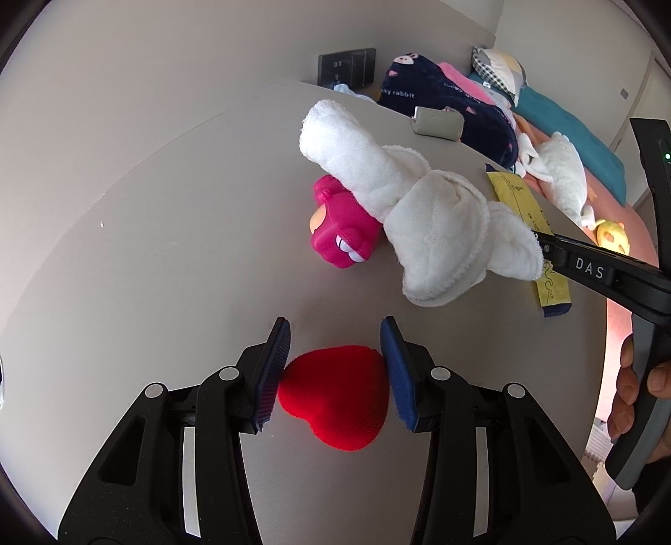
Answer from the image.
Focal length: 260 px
Can you estimate how far the spot at (244, 323) is from the soft red heart at pixel (336, 396)?
70 millimetres.
Tell me the distance from the viewpoint to the spot at (170, 396).
65 millimetres.
Need depth of the fluffy white towel at pixel (420, 210) from the camera.
97 millimetres.
Which lies at a shorter distance from the camera: the spot at (353, 283) or the soft red heart at pixel (336, 396)?
The soft red heart at pixel (336, 396).
How far back from the lens is the spot at (356, 66)?
383 millimetres.
